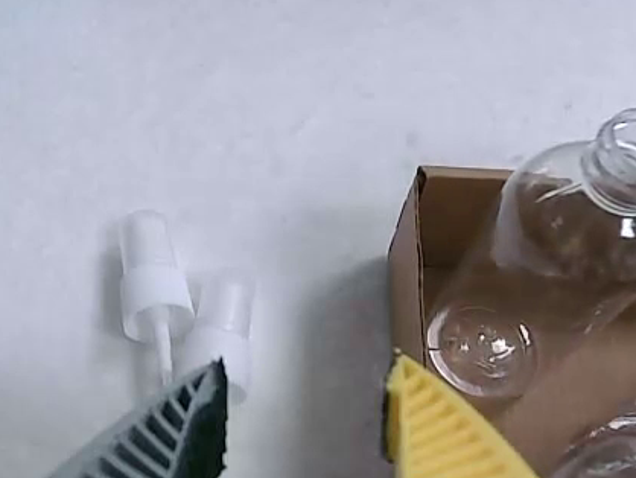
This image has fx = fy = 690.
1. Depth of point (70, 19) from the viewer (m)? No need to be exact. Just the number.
0.29
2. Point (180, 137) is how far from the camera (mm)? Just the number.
272
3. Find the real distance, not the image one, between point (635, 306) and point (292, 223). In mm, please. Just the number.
127
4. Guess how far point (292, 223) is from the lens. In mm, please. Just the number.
261
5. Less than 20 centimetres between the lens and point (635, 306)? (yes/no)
No.
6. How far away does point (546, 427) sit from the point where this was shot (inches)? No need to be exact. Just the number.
9
